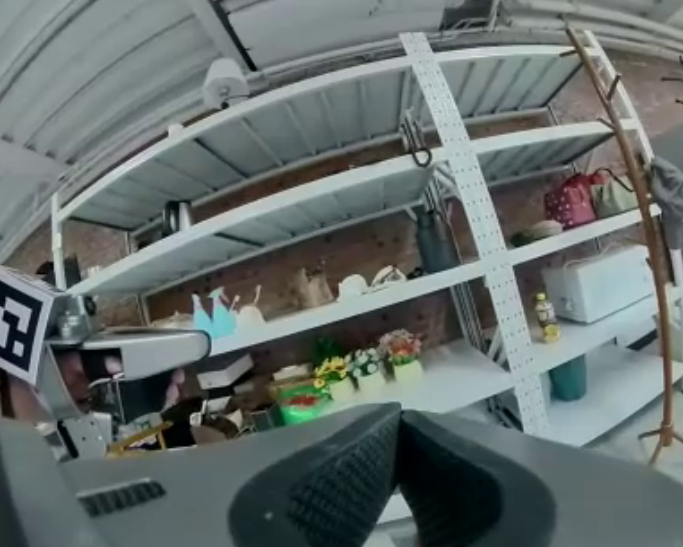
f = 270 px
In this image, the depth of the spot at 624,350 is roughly 104.1 cm.
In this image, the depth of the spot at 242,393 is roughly 131.6 cm.
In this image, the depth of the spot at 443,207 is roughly 139.1 cm.
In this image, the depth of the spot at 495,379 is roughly 80.7 cm.
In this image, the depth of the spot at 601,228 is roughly 73.2 cm.
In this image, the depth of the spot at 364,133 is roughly 140.5 cm.
